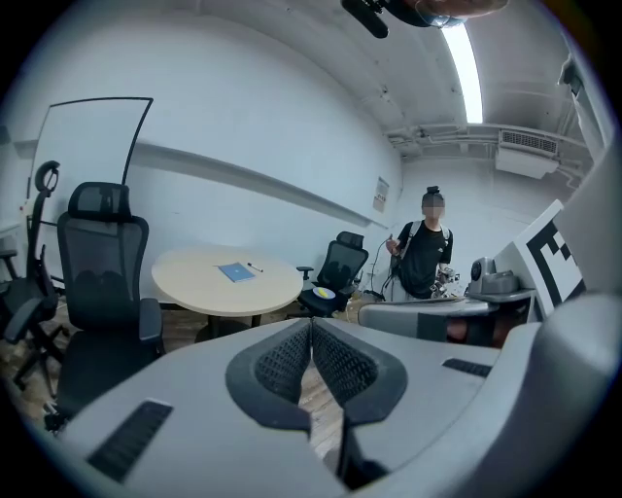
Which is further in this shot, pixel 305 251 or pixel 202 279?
pixel 305 251

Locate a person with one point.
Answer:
(426, 256)

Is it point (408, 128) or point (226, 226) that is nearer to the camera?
point (226, 226)

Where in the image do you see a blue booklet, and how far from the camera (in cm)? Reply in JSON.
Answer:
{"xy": [237, 272], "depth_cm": 86.5}

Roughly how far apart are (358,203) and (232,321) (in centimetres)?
237.3

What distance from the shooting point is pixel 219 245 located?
1.322m

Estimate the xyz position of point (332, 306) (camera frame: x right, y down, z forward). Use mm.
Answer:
(223, 613, 1425)

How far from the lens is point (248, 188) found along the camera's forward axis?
1.373 meters

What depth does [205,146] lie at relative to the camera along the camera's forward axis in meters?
0.901

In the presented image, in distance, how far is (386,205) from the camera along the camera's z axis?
2.931m

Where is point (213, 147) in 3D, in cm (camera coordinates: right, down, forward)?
(-80.6, -82.3, 94.3)

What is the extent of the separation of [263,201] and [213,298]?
1.194 m

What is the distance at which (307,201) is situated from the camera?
187.6cm

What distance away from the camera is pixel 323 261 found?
7.683 ft

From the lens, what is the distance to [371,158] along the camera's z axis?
2.264 m

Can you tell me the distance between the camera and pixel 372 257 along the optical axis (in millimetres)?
3303

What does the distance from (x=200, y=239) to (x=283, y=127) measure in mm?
1385

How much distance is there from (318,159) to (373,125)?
1648 millimetres

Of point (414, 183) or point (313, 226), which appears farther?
point (414, 183)
